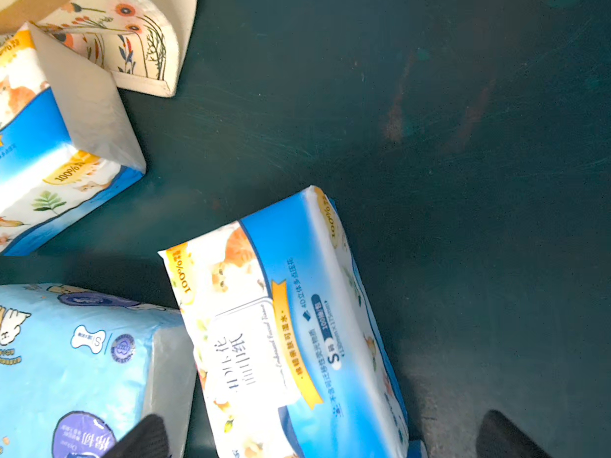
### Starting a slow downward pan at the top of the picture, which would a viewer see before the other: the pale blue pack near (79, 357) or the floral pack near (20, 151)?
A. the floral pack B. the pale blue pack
A

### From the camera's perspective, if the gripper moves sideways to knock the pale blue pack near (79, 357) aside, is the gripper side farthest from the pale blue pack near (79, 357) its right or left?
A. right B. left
A

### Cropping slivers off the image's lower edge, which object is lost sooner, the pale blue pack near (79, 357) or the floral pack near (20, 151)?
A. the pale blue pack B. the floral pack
A

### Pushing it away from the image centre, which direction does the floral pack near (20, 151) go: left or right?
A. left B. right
A

